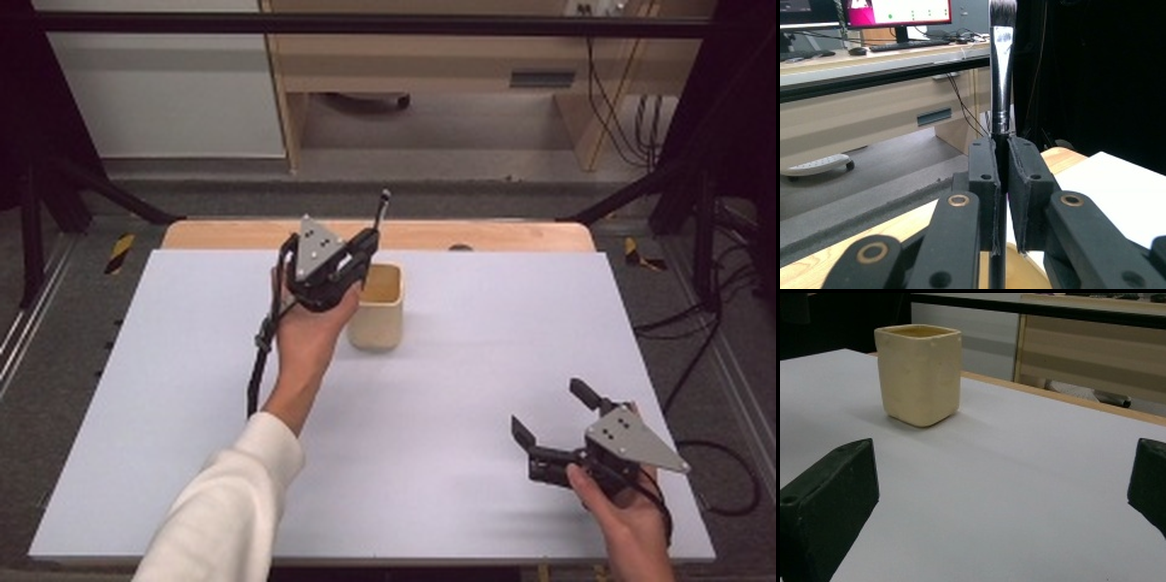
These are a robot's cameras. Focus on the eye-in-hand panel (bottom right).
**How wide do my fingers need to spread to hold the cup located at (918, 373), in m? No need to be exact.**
Somewhere near 0.10 metres.

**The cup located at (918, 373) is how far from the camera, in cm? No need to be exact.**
About 30 centimetres from the camera.

